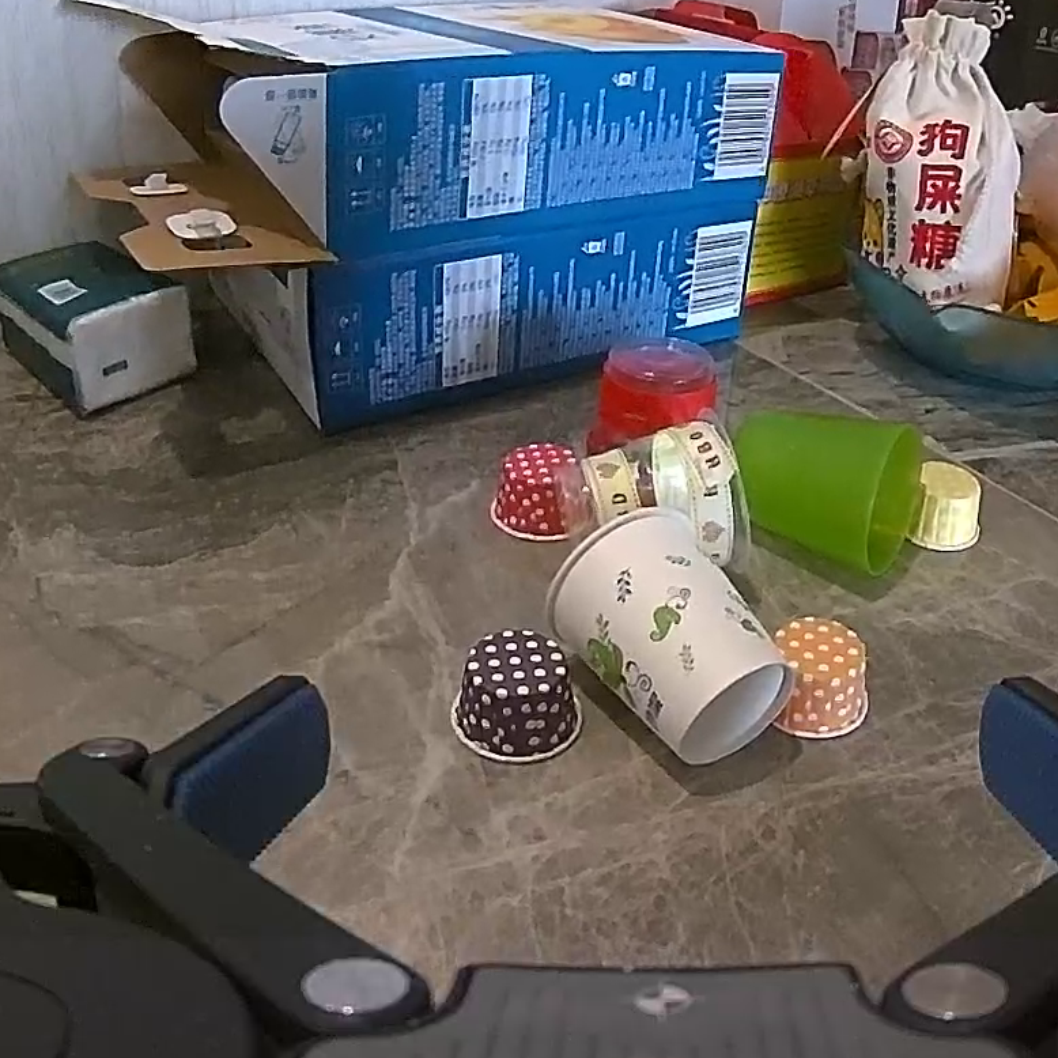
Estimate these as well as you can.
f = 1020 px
**Would a line sliding down from the top of the photo reach the red cup @ 664,382 before the white paper cup @ 641,604?**
yes

**If a caption for this image read 'the red cup @ 664,382 is on the right, the green plastic cup @ 830,487 is on the left', would the caption contain an error?**
yes

**Starting your eye at the green plastic cup @ 830,487 in the image and moving it to the red cup @ 664,382, does your gaze move right or left?**
left

